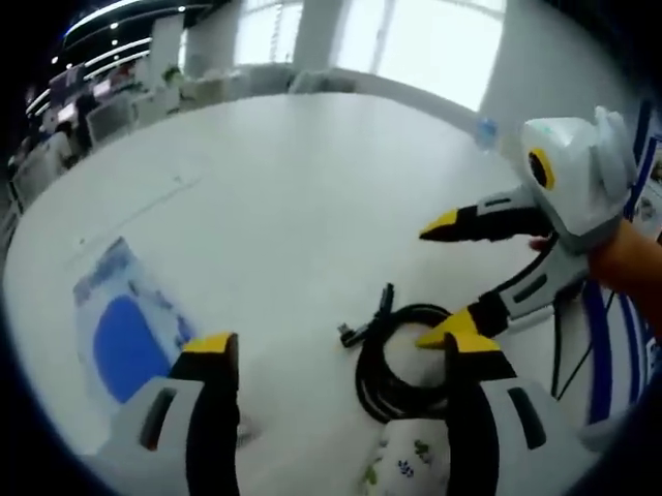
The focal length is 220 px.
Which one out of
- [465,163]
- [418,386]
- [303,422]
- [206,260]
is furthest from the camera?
[465,163]

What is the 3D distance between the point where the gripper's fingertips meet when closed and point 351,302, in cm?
6.3

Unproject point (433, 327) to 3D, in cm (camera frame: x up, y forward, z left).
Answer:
(-7.6, 17.6, -8.5)

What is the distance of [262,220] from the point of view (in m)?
0.236

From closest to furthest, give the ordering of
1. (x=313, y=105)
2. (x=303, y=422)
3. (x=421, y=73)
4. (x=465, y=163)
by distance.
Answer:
(x=303, y=422) → (x=465, y=163) → (x=313, y=105) → (x=421, y=73)

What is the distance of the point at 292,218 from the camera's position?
0.247 metres

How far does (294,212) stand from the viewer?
0.255m

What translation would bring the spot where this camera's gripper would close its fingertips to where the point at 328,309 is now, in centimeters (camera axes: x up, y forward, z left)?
(-0.4, 5.2, 0.7)

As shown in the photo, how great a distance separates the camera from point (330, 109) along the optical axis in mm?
721

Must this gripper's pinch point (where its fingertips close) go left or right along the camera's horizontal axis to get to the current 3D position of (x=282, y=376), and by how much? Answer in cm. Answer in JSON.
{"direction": "left", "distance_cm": 3.8}

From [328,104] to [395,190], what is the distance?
2.229 feet

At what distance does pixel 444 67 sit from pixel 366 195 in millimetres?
2087

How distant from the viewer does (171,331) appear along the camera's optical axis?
0.123m

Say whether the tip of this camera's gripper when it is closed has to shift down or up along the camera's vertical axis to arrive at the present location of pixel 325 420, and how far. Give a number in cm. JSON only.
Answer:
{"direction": "down", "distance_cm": 7.0}

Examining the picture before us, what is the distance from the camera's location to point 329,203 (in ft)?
0.918

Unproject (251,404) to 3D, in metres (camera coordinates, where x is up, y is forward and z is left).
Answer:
(-0.110, 0.110, 0.060)

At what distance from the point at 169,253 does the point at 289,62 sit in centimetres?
321.4

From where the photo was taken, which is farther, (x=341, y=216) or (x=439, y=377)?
(x=341, y=216)

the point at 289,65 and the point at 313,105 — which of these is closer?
the point at 313,105

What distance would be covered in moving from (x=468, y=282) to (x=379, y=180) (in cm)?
21.6

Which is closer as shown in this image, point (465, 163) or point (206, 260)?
point (206, 260)

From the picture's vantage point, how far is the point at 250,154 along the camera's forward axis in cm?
34.8

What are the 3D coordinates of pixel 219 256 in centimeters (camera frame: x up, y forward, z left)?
(-1.3, 19.0, 11.6)

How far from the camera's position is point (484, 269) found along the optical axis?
248 mm

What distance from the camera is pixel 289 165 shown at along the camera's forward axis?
1.100ft

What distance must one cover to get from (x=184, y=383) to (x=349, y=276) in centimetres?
16.8

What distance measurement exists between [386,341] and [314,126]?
532mm
